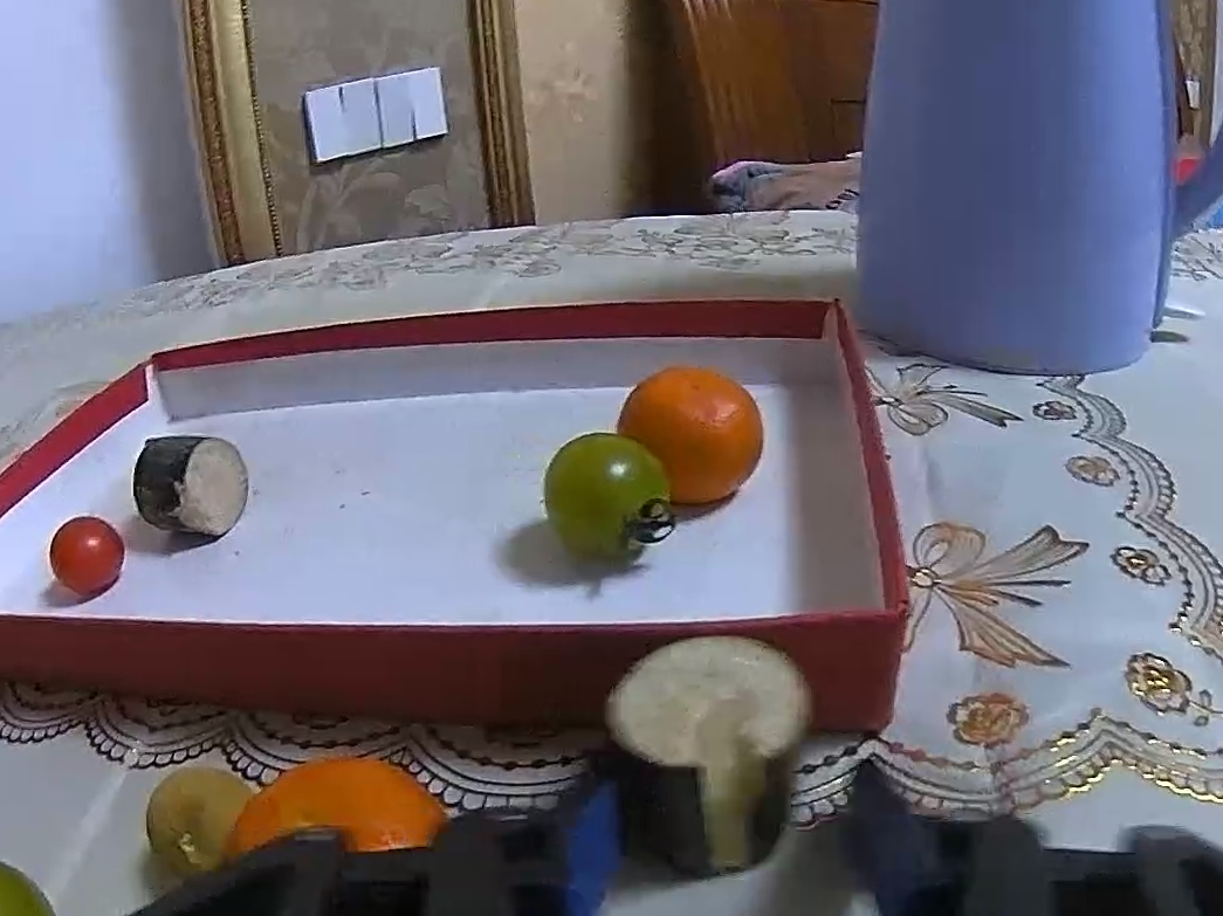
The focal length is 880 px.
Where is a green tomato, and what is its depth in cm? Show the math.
Position in the image: (603, 484)
Edges: (597, 433), (616, 558)
Size in the image = sqrt((616 - 597)^2 + (558 - 433)^2) = 126 px
Real size ≈ 3.4 cm
Distance = focal length * real size / size in the image = 880 * 3.4 / 126 = 23.7 cm
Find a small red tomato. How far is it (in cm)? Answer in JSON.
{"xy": [83, 553], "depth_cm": 23.0}
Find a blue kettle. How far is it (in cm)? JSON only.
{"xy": [1026, 209], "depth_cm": 33.1}
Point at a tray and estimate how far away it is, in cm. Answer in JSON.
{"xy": [389, 574], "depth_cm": 24.5}
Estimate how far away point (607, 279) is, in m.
0.484
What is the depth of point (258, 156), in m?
0.809
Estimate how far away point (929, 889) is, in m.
0.092
